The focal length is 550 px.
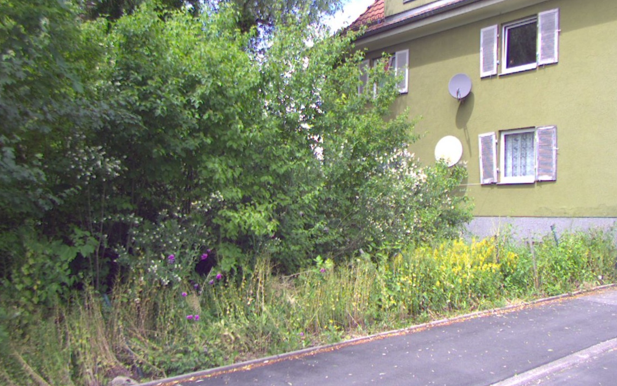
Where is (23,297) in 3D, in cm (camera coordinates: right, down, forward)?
(-259, 91, 482)

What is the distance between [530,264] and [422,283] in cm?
281

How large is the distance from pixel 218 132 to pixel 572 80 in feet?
33.3

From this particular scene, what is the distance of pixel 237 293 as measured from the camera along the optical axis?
6351mm

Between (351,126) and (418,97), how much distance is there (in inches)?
317

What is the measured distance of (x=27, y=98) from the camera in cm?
481

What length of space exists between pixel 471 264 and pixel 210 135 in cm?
449

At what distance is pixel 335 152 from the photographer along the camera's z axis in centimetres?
891

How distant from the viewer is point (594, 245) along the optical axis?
11597 mm

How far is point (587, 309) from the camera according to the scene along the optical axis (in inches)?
335

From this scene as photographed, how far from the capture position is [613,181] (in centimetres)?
1250

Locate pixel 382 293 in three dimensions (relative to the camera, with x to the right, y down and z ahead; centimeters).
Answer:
(92, 122, 690)

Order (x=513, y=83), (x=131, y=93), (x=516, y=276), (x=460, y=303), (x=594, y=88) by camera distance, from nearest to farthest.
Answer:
(x=131, y=93) < (x=460, y=303) < (x=516, y=276) < (x=594, y=88) < (x=513, y=83)

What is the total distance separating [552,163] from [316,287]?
924cm

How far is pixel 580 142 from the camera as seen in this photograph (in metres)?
13.1

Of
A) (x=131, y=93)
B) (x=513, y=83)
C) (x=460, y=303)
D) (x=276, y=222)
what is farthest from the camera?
(x=513, y=83)

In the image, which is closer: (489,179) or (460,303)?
(460,303)

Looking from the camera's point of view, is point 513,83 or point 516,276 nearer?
point 516,276

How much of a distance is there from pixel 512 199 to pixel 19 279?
40.1ft

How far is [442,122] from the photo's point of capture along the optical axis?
15.8 meters

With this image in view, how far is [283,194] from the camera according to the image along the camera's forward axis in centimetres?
745

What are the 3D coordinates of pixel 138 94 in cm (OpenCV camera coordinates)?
(-182, -101, 580)
